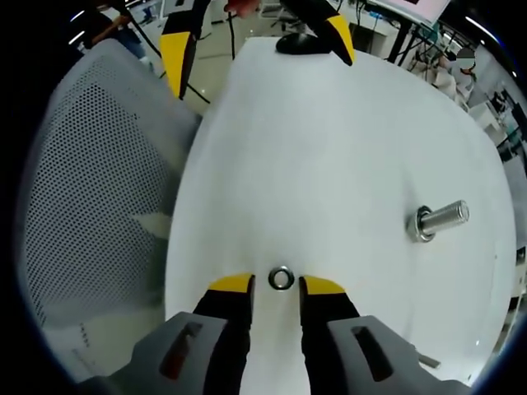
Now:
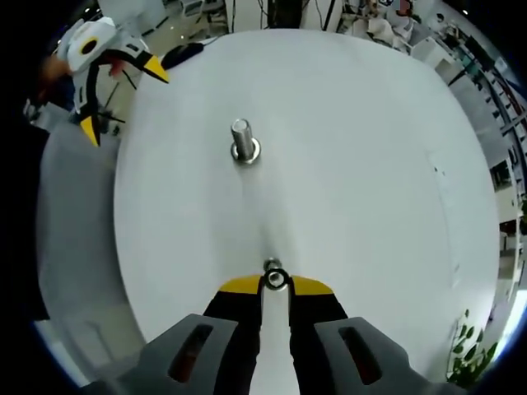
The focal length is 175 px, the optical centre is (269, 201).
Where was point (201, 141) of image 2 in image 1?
[366, 181]
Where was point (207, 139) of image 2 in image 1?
[375, 182]
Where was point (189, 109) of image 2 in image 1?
[339, 120]
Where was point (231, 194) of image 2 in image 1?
[397, 274]
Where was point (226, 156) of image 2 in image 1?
[396, 219]
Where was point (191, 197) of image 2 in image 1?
[350, 270]
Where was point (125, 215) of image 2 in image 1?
[195, 256]
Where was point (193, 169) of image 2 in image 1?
[357, 225]
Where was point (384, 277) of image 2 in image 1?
out of view
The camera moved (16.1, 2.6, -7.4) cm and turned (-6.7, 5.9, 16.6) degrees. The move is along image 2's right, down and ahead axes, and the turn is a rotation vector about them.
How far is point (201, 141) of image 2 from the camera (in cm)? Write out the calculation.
In image 1: (366, 181)
Lens distortion: too large to triangulate
Depth by eye ≈ 22.4 cm
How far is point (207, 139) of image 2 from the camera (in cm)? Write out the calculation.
In image 1: (375, 182)
Lens distortion: too large to triangulate
Depth by eye ≈ 22.4 cm
